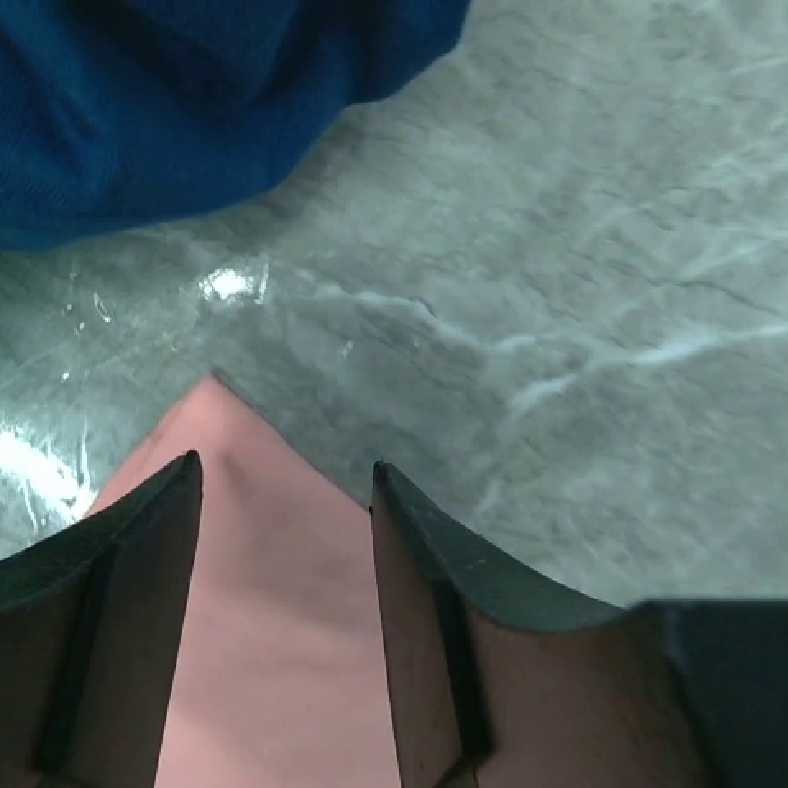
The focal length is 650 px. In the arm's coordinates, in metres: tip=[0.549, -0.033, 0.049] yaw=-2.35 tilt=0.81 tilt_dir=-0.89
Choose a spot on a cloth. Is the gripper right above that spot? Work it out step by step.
Cloth: at (23, 123)
Going straight down, the gripper lands at: (278, 453)
Gap right in the picture: about -0.039 m
Gap up in the picture: about 0.059 m
Picture right, in the arm's axes = (cos(yaw), sin(yaw)) = (cos(-2.35), sin(-2.35)) = (-0.703, -0.711)
Picture up, in the arm's axes = (-sin(yaw), cos(yaw)) = (0.711, -0.703)
Move = gap right * picture right + gap up * picture up = -0.039 * (-0.703, -0.711) + 0.059 * (0.711, -0.703) = (0.069, -0.014) m
New position = tip + move = (0.549, -0.033) + (0.069, -0.014) = (0.618, -0.047) m
Length of the move = sqrt(0.069^2 + (-0.014)^2) = 0.070 m
Lined up (within 0.02 m)? 0.070 >= 0.02, so no
